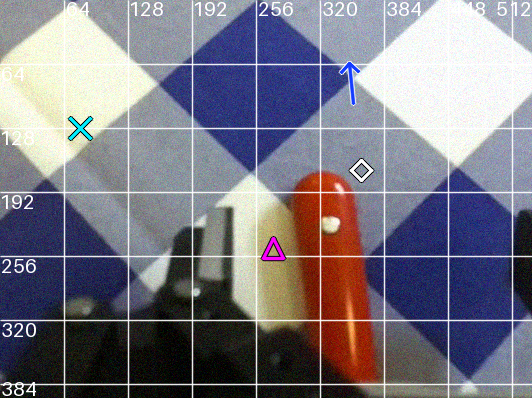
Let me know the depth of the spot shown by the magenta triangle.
0.188 metres.
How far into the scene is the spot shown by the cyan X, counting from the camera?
0.198 metres.
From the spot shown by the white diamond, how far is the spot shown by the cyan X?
0.086 metres.
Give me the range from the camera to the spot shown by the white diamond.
0.194 metres.
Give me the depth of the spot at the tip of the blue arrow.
0.203 metres.
